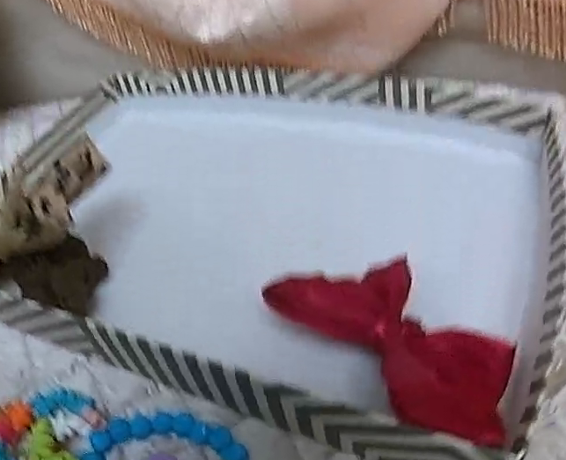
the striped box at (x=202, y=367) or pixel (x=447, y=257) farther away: pixel (x=447, y=257)
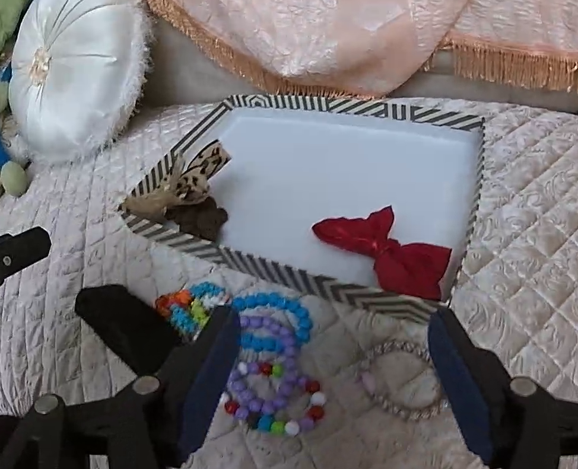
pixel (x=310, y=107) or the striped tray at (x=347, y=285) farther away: pixel (x=310, y=107)
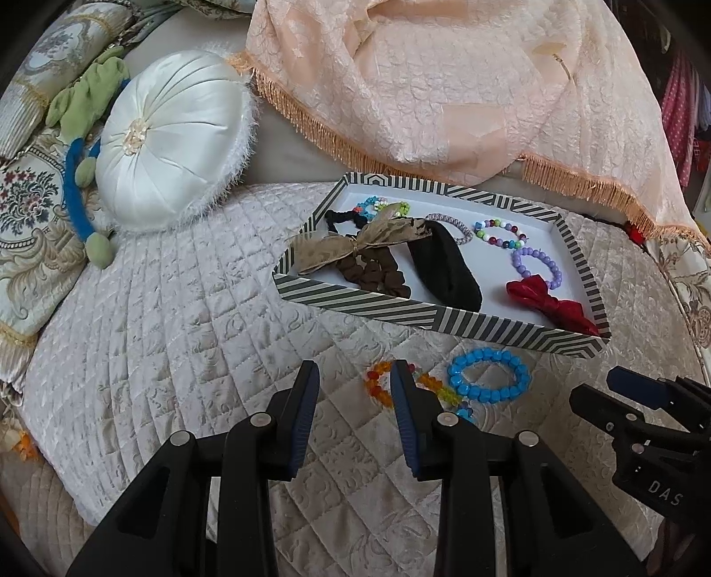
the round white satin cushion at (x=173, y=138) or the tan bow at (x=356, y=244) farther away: the round white satin cushion
